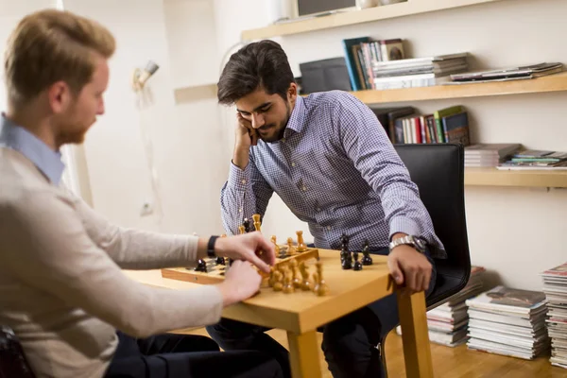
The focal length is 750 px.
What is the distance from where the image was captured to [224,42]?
14.3 feet

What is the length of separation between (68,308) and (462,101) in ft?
7.55

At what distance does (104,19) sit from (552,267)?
2.49 meters

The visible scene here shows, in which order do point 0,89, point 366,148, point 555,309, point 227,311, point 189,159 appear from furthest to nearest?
point 189,159
point 0,89
point 555,309
point 366,148
point 227,311

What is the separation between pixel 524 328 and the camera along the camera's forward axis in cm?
298

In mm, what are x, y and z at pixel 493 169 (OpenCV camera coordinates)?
(863, -80, 3072)

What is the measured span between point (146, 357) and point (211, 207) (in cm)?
279

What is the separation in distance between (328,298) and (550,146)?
1.81 metres

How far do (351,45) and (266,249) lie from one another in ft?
6.38

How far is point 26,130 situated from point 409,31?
7.79 ft

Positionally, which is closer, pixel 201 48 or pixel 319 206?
pixel 319 206

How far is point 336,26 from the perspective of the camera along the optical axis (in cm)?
371

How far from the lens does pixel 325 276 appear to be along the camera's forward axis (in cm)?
180

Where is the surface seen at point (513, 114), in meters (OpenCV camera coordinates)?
(0.97, -0.31, 3.15)

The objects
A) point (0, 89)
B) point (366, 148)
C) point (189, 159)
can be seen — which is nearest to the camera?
point (366, 148)

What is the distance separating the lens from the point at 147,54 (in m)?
4.03

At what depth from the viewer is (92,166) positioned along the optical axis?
12.7ft

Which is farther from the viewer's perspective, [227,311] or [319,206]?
[319,206]

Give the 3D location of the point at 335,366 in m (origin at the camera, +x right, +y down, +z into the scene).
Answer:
(0.14, 0.47, 2.01)

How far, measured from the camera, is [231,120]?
4.38 m

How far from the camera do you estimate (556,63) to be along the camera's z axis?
116 inches

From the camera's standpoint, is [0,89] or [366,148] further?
[0,89]

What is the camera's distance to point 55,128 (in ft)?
4.64
